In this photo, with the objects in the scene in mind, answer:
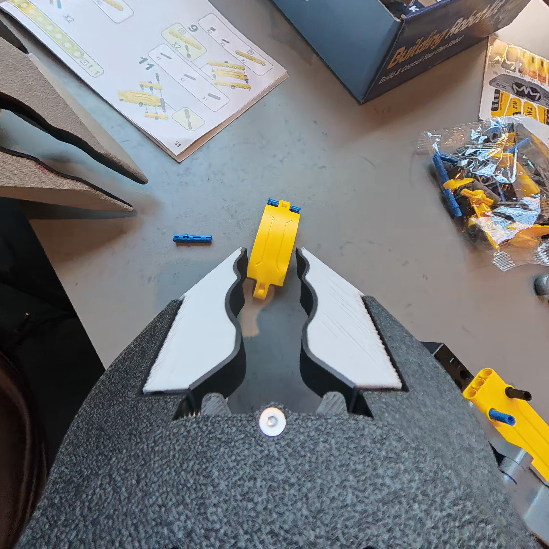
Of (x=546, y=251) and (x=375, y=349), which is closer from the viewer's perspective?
(x=375, y=349)

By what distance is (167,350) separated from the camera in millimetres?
72

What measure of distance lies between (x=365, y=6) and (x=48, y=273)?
1.214ft

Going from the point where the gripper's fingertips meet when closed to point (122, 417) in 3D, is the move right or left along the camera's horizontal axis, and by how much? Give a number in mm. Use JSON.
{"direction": "left", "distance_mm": 36}

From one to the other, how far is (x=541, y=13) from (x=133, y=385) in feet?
1.75

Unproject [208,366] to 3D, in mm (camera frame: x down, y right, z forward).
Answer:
(27, -19, 68)

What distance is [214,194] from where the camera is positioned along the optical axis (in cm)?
16.3

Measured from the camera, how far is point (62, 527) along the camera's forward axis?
0.04 m

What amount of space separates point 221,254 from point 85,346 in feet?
0.61

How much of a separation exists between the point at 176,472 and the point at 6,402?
9.69 inches

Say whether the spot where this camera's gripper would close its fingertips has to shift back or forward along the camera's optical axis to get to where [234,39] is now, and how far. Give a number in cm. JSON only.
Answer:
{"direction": "forward", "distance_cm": 4.4}

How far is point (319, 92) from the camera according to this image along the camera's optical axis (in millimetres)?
198

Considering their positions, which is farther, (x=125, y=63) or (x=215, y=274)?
(x=125, y=63)

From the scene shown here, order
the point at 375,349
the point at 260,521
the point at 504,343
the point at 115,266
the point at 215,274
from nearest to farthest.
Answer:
the point at 260,521
the point at 375,349
the point at 215,274
the point at 115,266
the point at 504,343

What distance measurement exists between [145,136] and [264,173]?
8.9cm

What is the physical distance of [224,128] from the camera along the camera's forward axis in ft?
0.58

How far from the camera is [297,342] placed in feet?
0.48

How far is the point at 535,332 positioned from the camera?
171 mm

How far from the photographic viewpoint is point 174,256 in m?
0.15

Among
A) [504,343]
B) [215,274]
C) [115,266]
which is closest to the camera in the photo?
[215,274]

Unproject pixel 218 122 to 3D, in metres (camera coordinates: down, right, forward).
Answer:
(-0.116, -0.043, 0.175)

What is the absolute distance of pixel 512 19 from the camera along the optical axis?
0.795 feet

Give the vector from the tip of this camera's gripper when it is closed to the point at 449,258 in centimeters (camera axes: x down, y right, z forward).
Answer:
(0.2, 13.5, 2.4)

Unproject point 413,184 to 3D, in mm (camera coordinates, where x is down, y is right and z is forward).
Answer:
(-74, 114, 189)

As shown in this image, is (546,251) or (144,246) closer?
(144,246)

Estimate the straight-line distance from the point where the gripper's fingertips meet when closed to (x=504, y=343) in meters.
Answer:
0.18

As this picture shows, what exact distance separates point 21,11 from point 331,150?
0.24m
